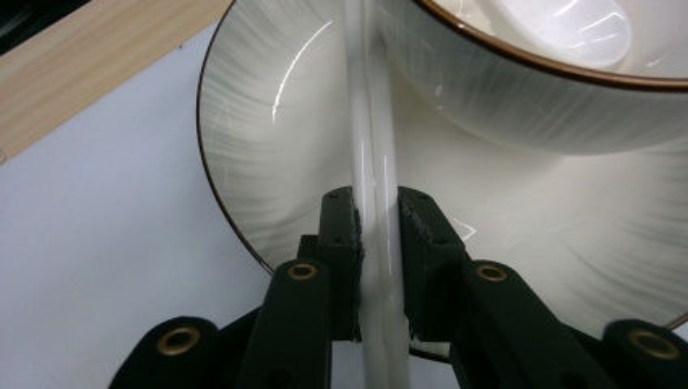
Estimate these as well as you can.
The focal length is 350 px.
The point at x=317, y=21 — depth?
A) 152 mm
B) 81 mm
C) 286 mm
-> A
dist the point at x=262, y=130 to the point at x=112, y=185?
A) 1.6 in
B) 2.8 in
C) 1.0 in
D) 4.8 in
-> B
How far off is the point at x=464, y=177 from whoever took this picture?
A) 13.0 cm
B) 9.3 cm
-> A
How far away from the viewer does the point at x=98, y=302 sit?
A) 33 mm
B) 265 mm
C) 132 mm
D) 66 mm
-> C
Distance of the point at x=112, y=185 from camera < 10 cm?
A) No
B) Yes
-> A
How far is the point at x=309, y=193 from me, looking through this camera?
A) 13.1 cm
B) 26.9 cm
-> A
